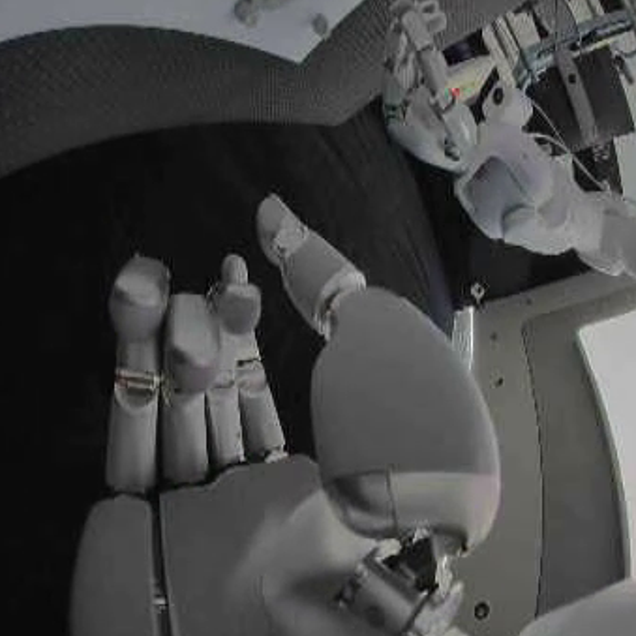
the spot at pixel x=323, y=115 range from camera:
22.3 inches
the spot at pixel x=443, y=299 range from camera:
91.3 inches
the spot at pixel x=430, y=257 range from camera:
85.9 inches
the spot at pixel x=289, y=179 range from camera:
39.6 inches
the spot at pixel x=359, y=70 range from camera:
16.6 inches
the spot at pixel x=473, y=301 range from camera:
101.8 inches
